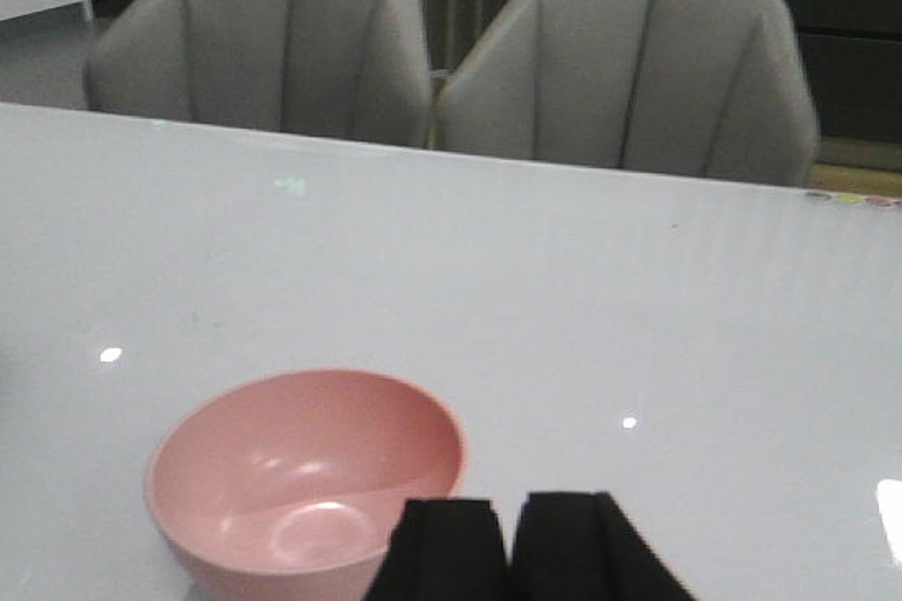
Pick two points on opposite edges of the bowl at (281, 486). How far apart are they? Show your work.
Physical span ≈ 13.3 cm
Edges: (201, 586), (388, 377)
Span in pixels = sqrt((388 - 201)^2 + (586 - 377)^2) = 280 px
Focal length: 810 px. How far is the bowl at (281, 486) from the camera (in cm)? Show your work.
Depth = focal length * physical span / span in pixels = 810 * 13.3 / 280 = 38.5 cm
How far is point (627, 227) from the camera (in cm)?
72.9
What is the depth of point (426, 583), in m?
0.10
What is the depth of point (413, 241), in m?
0.69
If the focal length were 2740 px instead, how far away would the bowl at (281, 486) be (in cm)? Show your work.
Depth = focal length * physical span / span in pixels = 2740 * 13.3 / 280 = 130.2 cm
